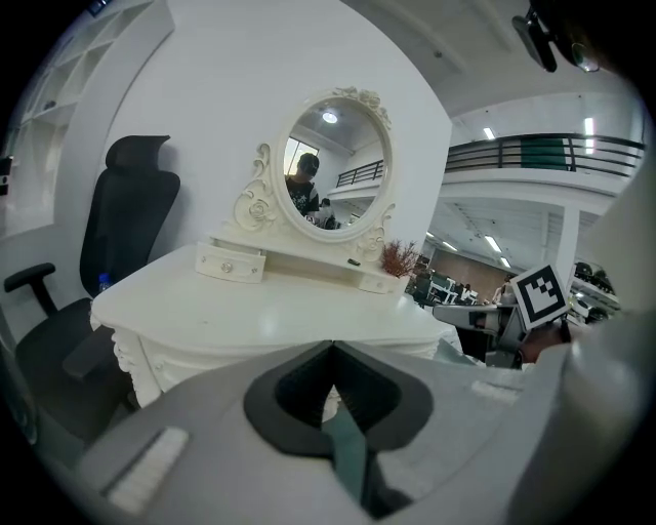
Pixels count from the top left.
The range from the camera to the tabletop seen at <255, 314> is 27 cm.
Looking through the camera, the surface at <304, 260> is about 61 cm away.
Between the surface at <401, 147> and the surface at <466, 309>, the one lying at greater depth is the surface at <401, 147>.
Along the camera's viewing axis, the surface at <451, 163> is 219 cm out.
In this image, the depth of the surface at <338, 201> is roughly 62 cm.
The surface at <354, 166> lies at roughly 60 cm from the camera.
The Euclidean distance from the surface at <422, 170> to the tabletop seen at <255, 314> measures 99 cm.
